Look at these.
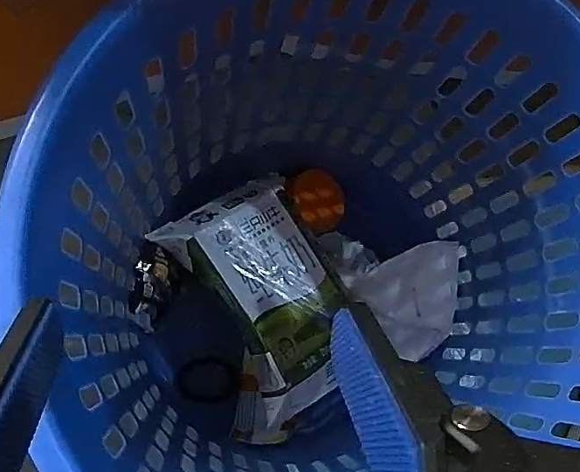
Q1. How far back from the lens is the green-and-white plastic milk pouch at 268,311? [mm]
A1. Depth: 313 millimeters.

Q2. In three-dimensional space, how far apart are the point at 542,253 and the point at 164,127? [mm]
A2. approx 202 millimeters

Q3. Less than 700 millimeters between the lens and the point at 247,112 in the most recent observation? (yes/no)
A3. Yes

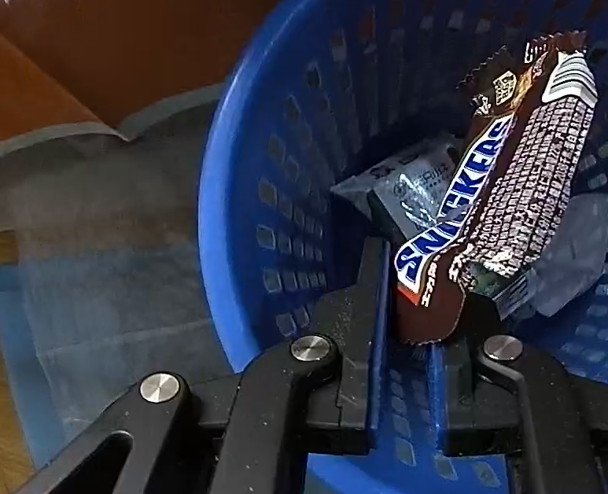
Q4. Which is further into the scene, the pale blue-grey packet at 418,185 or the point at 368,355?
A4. The pale blue-grey packet at 418,185, it's more distant.

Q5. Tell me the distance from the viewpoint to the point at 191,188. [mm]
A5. The depth is 423 millimeters.

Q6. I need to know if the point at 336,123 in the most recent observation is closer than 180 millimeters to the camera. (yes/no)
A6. No

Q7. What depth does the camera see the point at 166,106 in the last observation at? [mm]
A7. 286 millimeters, roughly.

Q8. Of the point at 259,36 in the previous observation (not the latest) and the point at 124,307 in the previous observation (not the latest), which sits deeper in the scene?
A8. Farther: the point at 124,307 in the previous observation (not the latest)

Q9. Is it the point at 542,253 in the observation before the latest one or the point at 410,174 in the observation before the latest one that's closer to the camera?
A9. The point at 542,253 in the observation before the latest one is closest.

